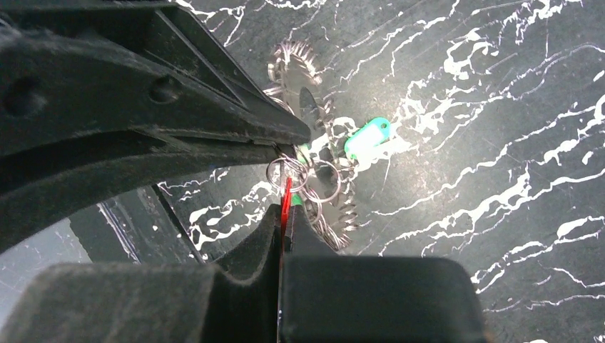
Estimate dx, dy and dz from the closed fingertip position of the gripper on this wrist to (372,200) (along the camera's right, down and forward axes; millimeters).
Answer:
(76, 8, 154)

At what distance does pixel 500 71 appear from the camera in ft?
0.881

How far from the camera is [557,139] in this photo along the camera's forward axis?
27.0 cm

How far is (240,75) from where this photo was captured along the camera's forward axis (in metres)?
0.139

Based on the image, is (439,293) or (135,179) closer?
(439,293)

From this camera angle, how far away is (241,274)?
2.74 inches

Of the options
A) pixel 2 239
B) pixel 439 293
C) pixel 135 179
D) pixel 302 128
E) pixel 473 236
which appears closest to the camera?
pixel 439 293

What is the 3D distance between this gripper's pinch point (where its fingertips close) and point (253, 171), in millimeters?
175

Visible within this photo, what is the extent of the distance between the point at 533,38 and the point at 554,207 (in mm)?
151

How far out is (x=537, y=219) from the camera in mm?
283

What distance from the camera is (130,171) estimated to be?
0.306 ft

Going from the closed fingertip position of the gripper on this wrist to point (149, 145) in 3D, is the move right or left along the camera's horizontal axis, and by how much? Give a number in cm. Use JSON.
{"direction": "left", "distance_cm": 4.0}

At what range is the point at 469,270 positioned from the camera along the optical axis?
299mm

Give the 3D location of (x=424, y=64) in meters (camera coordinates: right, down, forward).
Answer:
(0.109, -0.099, 0.277)

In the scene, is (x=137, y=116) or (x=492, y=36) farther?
(x=492, y=36)

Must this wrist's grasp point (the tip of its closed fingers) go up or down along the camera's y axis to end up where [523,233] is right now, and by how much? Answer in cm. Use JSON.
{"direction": "down", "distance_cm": 3.7}

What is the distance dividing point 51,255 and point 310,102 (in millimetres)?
363

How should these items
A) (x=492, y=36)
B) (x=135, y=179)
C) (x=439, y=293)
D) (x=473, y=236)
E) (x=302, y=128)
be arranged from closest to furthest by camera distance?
(x=439, y=293)
(x=135, y=179)
(x=302, y=128)
(x=492, y=36)
(x=473, y=236)

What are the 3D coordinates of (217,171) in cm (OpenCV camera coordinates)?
(-8.9, -0.4, 32.3)

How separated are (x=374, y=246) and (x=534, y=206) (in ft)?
0.493

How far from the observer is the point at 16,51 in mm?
49

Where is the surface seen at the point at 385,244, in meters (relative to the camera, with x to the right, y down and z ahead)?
(0.082, 0.070, 0.308)

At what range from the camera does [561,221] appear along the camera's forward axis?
280 millimetres

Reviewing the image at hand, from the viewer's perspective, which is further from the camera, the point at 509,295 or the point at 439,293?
the point at 509,295

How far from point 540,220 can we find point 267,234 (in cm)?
29.3

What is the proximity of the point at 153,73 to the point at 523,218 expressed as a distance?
326 millimetres
